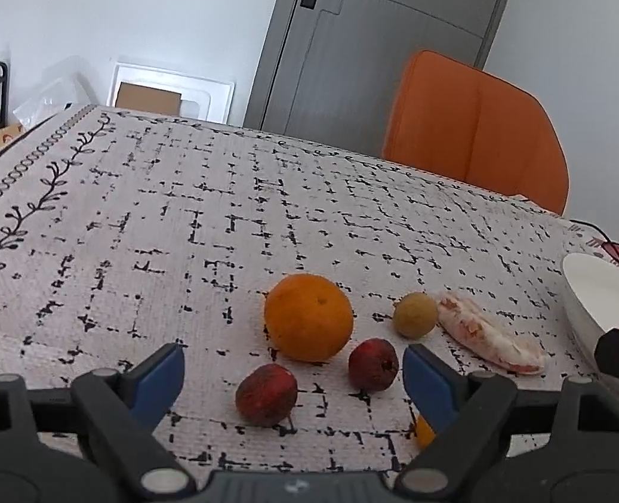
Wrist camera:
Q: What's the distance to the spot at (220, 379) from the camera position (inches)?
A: Looks like 7 in.
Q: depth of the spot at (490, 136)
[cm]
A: The camera is 84 cm from the spot at (490, 136).
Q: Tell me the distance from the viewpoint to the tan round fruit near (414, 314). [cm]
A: The tan round fruit near (414, 314) sits about 24 cm away.
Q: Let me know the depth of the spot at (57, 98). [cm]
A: Looks like 130 cm.
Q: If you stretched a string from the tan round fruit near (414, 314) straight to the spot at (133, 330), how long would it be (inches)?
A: I'd say 6 in.
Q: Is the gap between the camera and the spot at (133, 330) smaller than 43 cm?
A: Yes
